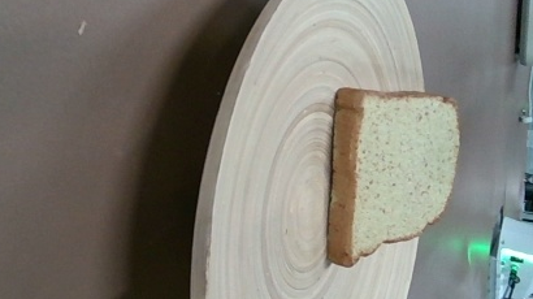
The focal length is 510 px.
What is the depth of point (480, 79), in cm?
86.9
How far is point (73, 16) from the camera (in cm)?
17.1
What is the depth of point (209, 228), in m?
0.174
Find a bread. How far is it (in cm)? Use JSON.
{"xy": [395, 139], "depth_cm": 34.3}
